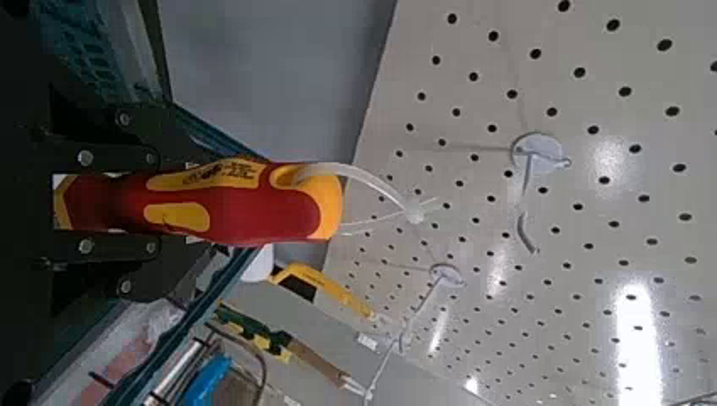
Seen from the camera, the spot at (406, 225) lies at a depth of 37.2 cm.
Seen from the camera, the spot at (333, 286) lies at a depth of 35.0 cm.
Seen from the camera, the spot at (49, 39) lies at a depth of 24.3 cm.
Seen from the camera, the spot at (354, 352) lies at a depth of 167.8 cm.
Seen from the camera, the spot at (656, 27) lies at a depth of 19.8 cm.
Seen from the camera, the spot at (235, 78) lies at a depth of 38.8 cm.
